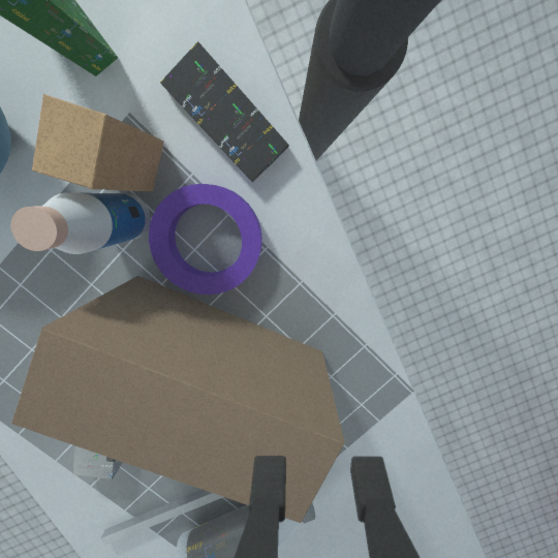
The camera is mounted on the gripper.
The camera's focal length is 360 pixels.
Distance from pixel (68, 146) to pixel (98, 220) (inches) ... 2.2 inches
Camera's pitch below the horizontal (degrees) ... 77 deg
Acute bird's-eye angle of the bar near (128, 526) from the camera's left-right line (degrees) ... 25 deg
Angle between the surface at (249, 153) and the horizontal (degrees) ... 0 deg
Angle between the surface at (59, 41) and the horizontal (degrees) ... 90 deg
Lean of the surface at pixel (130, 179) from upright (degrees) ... 0 deg
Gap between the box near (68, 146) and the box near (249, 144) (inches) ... 1.5 inches
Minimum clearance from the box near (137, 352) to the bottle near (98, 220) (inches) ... 1.6 inches
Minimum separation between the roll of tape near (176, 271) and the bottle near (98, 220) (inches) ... 0.3 inches
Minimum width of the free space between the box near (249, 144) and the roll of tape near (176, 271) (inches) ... 0.8 inches
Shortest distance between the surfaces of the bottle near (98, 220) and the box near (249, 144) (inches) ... 3.9 inches
